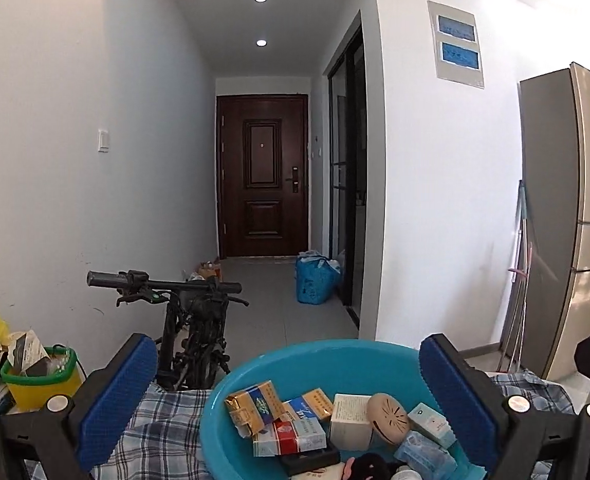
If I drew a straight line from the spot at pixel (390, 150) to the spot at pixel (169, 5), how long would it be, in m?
About 1.80 meters
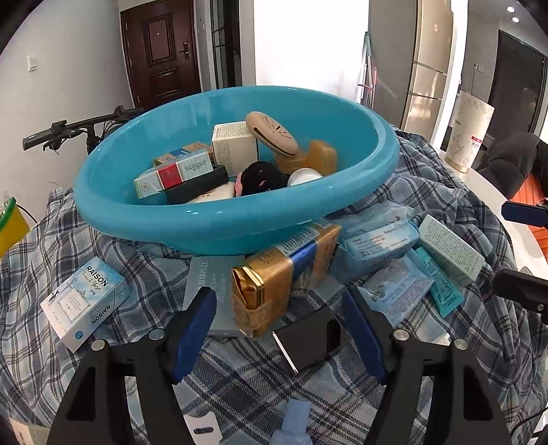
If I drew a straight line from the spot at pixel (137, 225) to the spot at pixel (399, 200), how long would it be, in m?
About 0.24 meters
